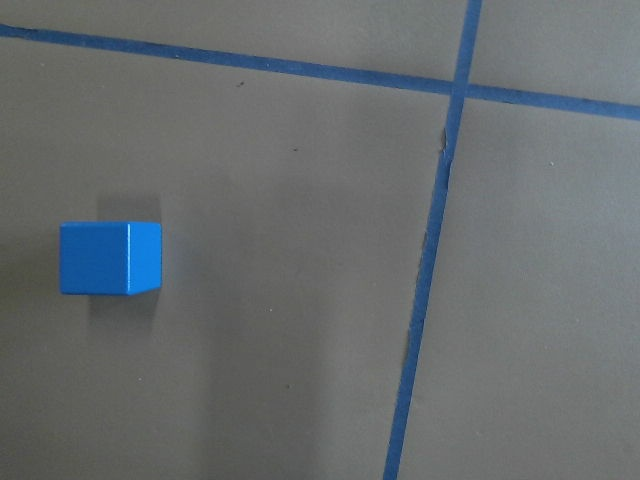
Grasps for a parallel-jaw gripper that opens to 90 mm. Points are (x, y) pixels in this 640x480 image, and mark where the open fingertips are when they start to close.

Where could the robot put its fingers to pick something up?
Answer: [[117, 300], [133, 211]]

